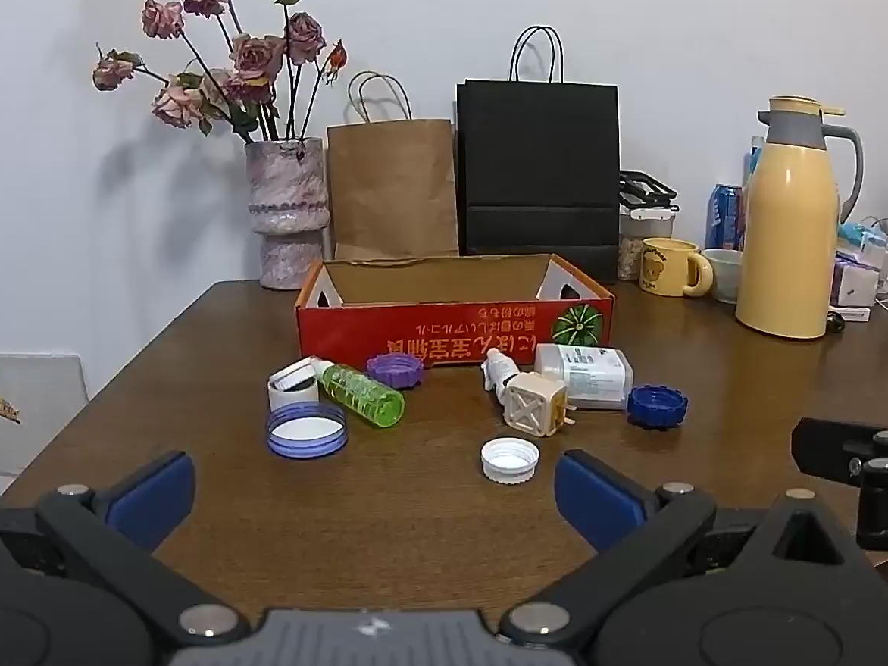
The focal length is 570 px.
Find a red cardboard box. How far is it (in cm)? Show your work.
Position in the image: (440, 311)
Edges: (296, 316), (612, 306)
Size in pixels = √((612 - 296)² + (316 - 306)²) = 316 px
Physical size ≈ 32.4 cm
Distance from the camera = focal length · physical size / size in pixels = 570 · 32.4 / 316 = 58.4 cm
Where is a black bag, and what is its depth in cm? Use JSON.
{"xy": [537, 150], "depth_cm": 82.8}
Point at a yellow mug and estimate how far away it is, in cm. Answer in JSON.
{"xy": [667, 263], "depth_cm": 78.5}
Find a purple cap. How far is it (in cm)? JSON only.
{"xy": [398, 372], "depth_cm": 52.3}
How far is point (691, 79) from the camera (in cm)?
87.5
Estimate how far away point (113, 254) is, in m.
1.012
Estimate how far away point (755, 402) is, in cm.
45.1
